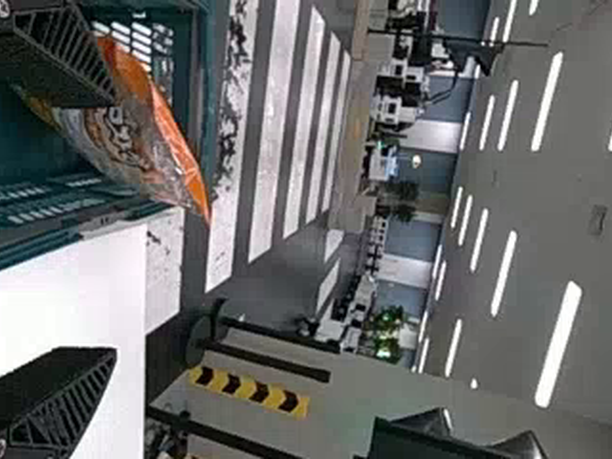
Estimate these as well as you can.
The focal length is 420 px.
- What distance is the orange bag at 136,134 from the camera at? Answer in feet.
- 0.9 feet
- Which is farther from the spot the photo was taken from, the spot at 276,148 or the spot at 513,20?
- the spot at 513,20
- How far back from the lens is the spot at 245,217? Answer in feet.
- 10.2 feet
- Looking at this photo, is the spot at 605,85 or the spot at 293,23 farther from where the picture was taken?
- the spot at 605,85
